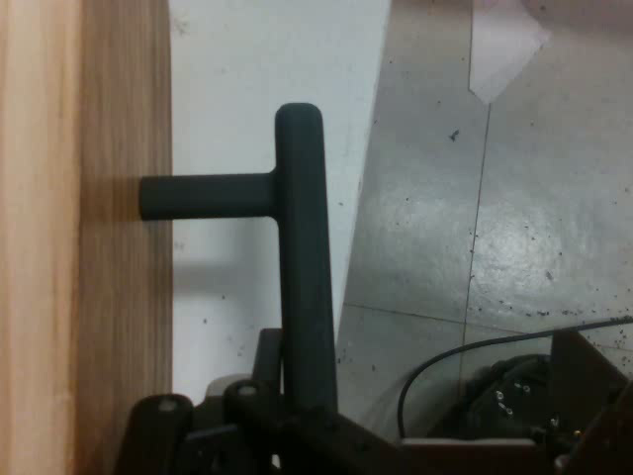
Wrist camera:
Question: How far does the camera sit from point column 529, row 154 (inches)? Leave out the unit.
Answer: 33.7

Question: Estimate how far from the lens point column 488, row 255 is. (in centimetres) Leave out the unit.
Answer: 83.0

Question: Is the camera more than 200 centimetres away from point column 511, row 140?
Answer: no

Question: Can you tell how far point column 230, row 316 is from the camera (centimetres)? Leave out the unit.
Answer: 24.6

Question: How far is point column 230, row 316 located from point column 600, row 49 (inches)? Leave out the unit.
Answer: 33.2

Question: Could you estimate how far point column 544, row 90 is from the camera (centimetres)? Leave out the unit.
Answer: 87.4

